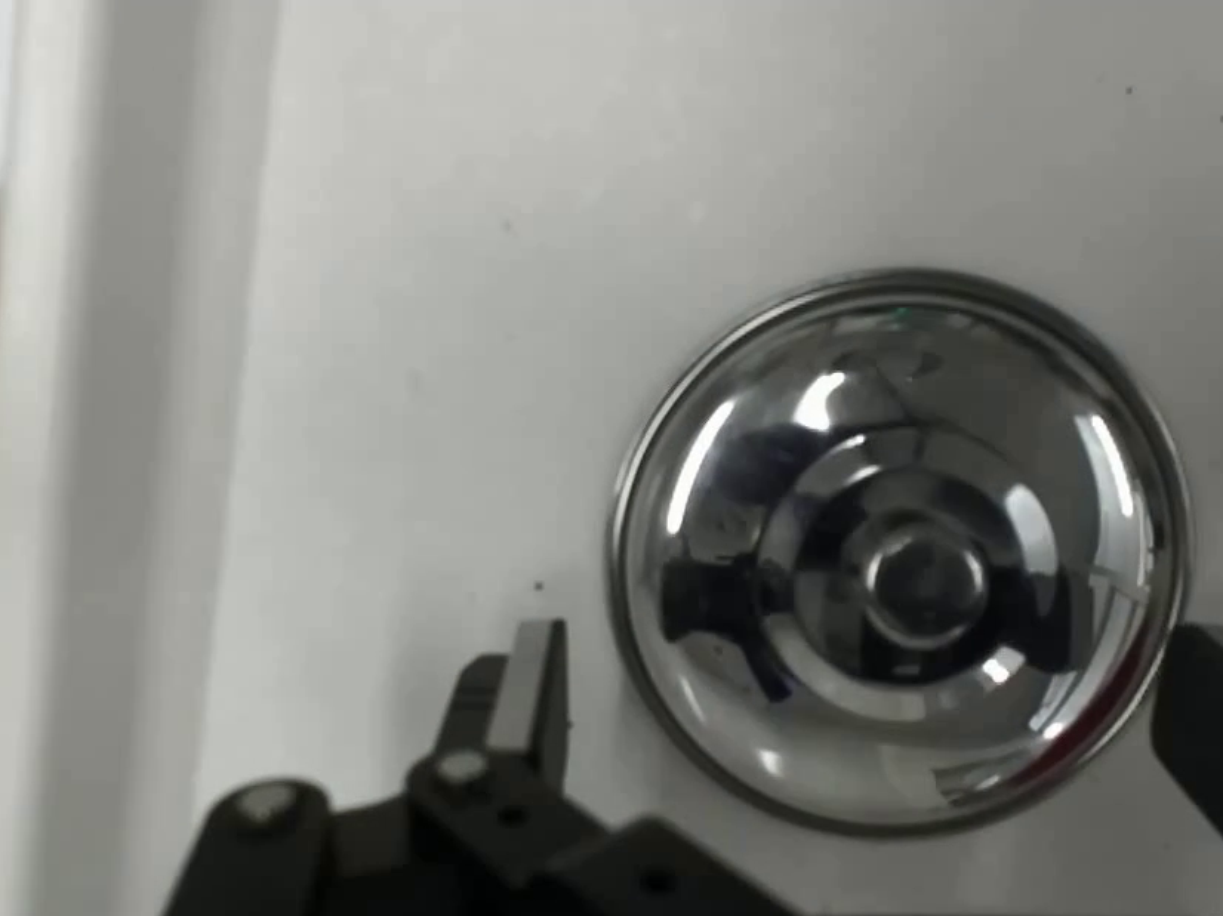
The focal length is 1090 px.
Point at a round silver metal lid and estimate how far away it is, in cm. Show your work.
Location: (905, 512)
Opposite edges: (696, 756), (1102, 350)
Apparent size = √((1102 − 696)² + (756 − 350)²) = 574 px
Actual size ≈ 9.3 cm
Distance = focal length × actual size / apparent size = 1090 × 9.3 / 574 = 17.7 cm
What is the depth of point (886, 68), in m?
0.17
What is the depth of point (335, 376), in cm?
17.8
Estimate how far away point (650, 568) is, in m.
0.18
